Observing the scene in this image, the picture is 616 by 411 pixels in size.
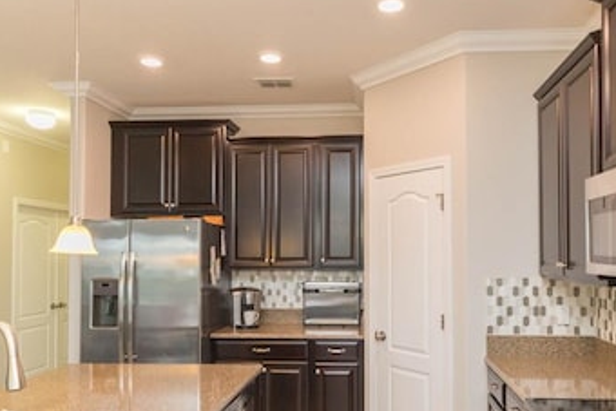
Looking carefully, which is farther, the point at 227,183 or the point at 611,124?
the point at 227,183

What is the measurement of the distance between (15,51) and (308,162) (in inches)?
84.1

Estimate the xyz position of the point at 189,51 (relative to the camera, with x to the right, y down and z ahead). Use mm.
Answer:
(-744, -969, 3582)

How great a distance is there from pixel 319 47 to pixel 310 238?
1584mm

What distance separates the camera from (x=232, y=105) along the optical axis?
15.8 feet

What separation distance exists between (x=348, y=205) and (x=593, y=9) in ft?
7.21

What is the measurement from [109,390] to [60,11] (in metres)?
2.04

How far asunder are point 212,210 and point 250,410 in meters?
2.19

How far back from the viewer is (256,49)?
11.6 ft

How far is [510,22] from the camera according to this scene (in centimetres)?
303

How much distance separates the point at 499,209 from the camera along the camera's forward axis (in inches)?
123

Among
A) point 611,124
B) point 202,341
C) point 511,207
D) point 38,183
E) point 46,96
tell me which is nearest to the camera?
point 611,124

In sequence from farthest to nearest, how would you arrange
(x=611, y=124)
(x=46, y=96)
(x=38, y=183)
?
(x=38, y=183) → (x=46, y=96) → (x=611, y=124)

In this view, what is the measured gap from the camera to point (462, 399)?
3054 mm

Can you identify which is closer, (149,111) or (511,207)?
(511,207)

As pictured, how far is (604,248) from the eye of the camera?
1932 mm

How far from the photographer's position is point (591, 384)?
7.58 ft

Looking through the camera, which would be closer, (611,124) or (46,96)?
(611,124)

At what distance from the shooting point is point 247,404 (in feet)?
8.16

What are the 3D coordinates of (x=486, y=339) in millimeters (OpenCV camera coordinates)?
(1050, 788, 3047)

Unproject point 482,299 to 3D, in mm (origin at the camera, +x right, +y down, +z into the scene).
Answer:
(1034, 558, 3080)

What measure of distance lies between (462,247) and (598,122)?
46.8 inches

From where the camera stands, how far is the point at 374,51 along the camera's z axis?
137 inches
